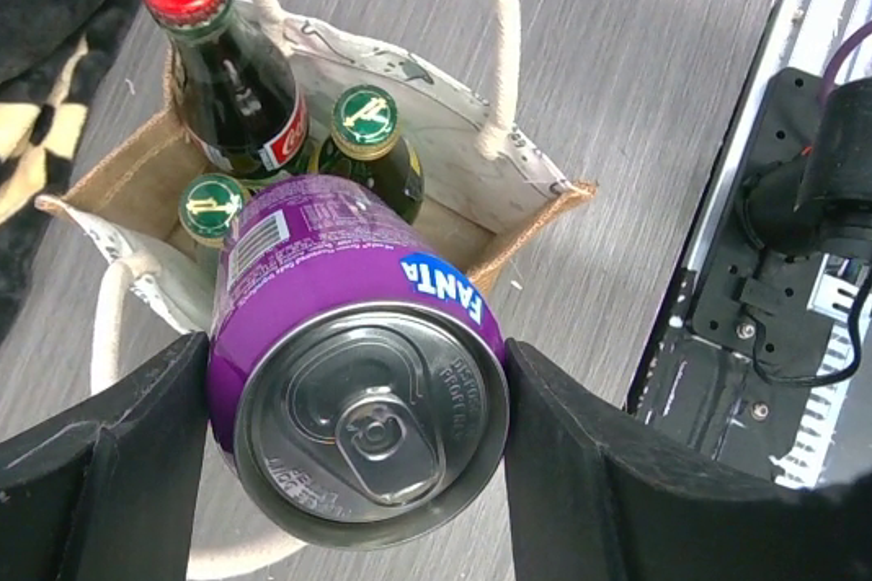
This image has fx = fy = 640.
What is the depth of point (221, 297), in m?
0.148
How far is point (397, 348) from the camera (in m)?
0.117
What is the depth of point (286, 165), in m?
0.323
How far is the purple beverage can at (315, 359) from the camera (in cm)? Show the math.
Physical size ≈ 5.7 cm
Opposite edges: (212, 349), (506, 379)
Size in pixels = sqrt((506 - 212)^2 + (379 - 349)^2) = 296 px
Depth = focal length * physical size / size in pixels = 640 * 5.7 / 296 = 12.3 cm
